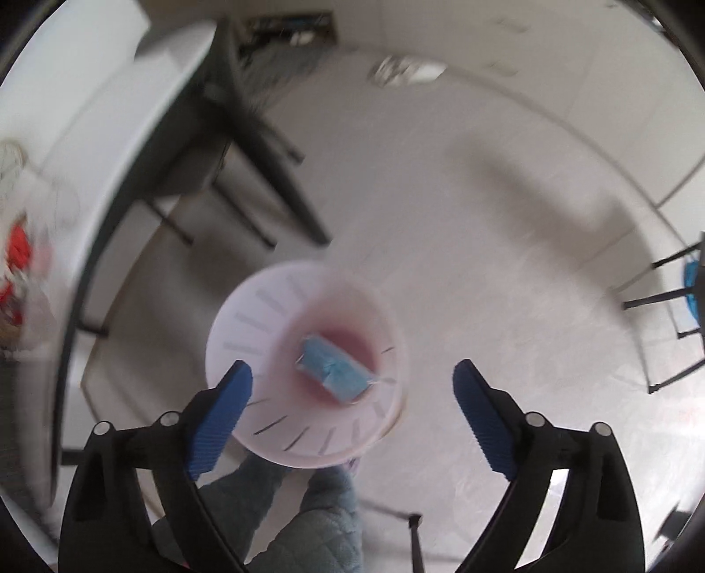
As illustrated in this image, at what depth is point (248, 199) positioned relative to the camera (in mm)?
1045

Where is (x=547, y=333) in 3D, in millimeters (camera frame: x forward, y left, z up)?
(735, -655, -144)

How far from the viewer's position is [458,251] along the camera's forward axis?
0.86 metres

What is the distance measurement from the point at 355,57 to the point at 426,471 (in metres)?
2.20

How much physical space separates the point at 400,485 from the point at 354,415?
0.53 metres

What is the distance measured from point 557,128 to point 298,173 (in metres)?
1.41

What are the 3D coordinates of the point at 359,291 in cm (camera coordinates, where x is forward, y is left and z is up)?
(33.1, -0.8, -0.2)

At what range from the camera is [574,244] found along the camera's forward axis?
2.615 ft

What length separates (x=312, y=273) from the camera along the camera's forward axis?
1.150 ft

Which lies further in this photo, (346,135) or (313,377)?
(346,135)

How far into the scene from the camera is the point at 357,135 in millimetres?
1066

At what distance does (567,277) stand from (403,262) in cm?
63.6

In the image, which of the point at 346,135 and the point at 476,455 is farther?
the point at 346,135

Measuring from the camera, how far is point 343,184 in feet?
3.26

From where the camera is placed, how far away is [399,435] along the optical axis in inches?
28.60

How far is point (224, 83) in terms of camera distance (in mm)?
309

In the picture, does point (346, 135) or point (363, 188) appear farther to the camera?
point (346, 135)
